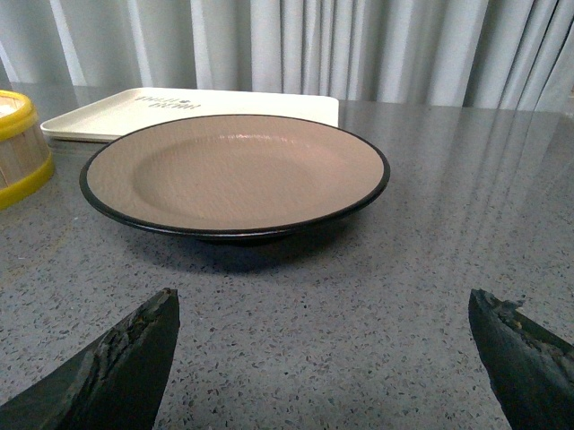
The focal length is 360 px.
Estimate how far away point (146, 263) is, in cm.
23.5
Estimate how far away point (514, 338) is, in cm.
8.1
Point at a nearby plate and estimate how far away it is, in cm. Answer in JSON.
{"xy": [233, 171], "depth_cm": 31.3}
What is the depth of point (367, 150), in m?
0.294
